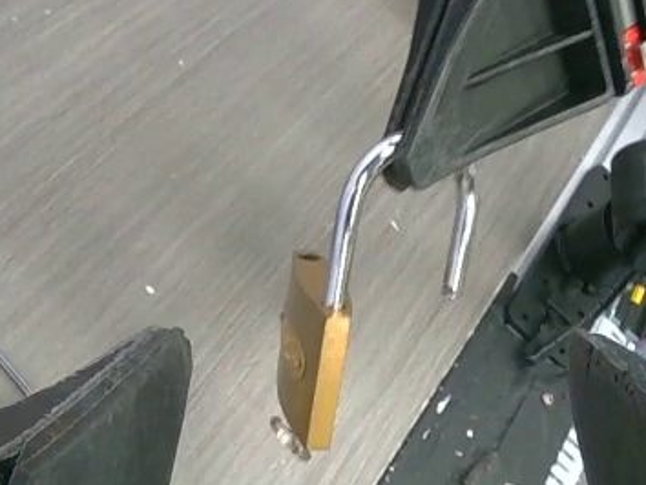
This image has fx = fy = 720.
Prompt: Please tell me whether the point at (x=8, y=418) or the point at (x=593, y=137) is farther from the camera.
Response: It's the point at (x=593, y=137).

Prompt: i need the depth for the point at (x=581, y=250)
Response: Around 54.8 centimeters.

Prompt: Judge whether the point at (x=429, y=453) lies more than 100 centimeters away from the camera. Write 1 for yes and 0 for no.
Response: 0

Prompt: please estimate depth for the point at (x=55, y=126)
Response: About 47.6 centimeters from the camera.

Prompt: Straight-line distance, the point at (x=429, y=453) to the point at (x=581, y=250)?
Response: Looks like 20.1 centimeters.

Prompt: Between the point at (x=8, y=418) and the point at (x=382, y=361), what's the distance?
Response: I'd say 40.8 centimeters.

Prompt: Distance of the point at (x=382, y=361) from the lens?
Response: Depth: 49.4 centimeters.

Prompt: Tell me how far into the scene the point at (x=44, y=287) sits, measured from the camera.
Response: Roughly 43.5 centimeters from the viewpoint.

